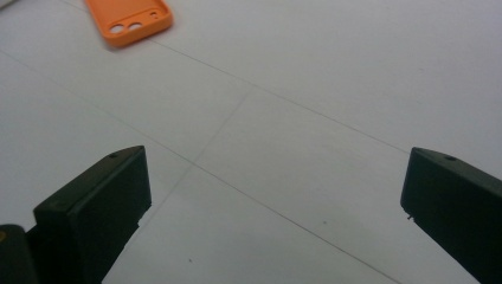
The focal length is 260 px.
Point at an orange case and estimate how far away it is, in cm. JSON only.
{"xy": [129, 20], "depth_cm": 28.8}
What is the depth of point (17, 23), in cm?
29.3
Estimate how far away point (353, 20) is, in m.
0.28
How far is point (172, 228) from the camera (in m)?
0.18
